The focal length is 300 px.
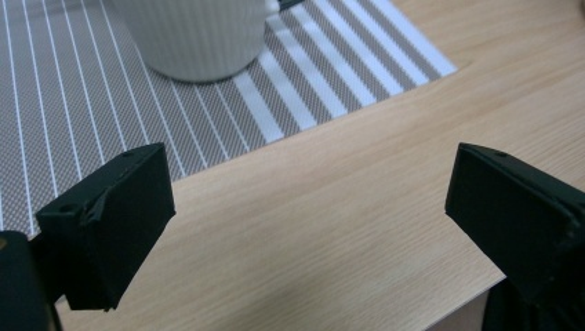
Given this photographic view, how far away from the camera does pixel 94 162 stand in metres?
0.17
